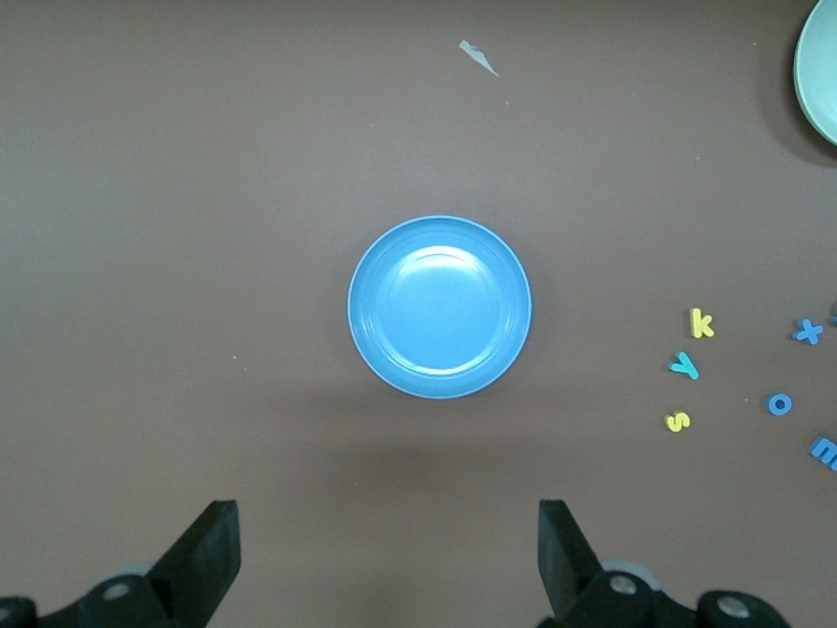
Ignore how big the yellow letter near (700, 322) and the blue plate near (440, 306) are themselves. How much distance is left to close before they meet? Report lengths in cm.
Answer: 18.4 centimeters
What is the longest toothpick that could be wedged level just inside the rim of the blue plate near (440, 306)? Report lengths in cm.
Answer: 18.5 centimeters
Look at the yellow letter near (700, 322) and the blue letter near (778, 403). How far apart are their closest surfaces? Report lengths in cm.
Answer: 9.5 centimeters
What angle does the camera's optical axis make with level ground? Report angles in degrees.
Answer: 85°
